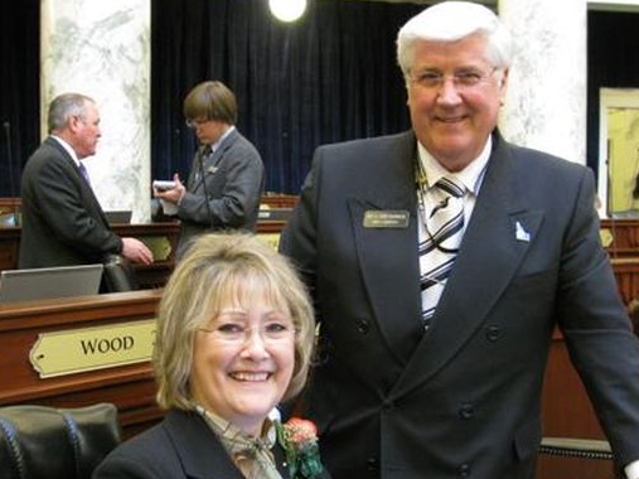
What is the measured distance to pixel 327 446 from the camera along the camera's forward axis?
6.36ft

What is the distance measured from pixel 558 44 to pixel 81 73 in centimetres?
351

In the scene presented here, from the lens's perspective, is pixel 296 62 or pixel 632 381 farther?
pixel 296 62

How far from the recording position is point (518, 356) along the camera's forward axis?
188 cm

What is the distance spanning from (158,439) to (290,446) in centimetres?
21

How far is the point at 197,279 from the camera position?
5.22ft

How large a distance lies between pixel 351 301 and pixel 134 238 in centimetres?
378

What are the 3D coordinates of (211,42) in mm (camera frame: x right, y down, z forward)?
(-1052, -1921, 11830)

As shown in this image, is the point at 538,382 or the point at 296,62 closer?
the point at 538,382

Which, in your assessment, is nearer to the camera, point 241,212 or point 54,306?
point 54,306

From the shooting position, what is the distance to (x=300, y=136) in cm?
1235

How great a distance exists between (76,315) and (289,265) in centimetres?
172

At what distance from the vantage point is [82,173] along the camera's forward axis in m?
4.68

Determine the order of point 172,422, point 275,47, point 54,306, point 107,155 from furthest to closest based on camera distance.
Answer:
point 275,47 > point 107,155 > point 54,306 > point 172,422

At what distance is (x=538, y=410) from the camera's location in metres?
1.95

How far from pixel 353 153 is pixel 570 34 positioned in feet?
22.9

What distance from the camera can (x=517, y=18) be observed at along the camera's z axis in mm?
8736

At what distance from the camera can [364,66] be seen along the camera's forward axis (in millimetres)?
12651

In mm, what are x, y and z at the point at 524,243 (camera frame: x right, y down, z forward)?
(322, 7, 1865)

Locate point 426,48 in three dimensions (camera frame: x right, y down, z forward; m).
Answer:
(0.16, -0.29, 1.79)

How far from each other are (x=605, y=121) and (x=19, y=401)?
1065 cm

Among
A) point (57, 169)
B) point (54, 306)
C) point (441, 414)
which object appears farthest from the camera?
point (57, 169)

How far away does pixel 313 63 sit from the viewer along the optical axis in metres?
12.4
